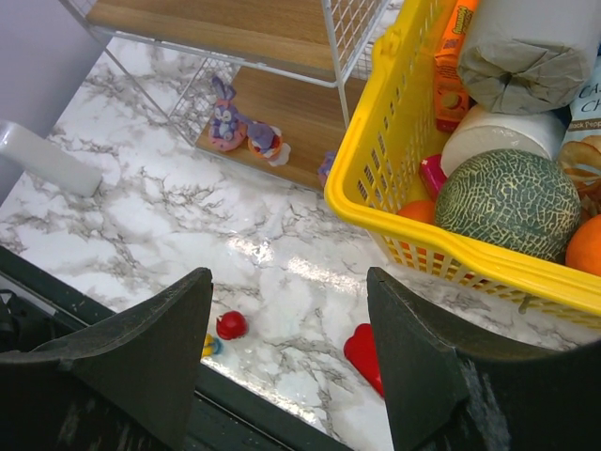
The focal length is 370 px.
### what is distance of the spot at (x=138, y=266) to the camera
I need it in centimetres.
About 55.8 centimeters.

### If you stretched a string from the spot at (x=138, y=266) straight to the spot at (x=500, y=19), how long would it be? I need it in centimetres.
About 53.8 centimeters.

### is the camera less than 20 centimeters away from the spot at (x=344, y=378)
No.

